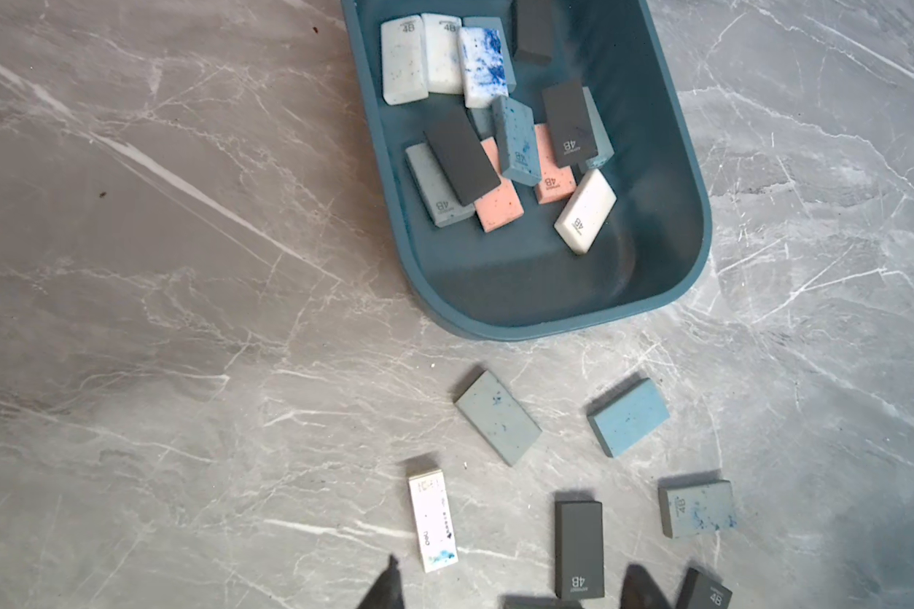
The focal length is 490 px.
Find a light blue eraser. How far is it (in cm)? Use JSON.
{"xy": [636, 413], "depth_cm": 28.4}
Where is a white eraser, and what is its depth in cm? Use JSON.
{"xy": [587, 207], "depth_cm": 29.2}
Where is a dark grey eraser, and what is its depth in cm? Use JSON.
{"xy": [578, 513], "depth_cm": 26.3}
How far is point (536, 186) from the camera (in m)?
0.30
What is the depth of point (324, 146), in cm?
27.4
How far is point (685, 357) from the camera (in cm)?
31.2
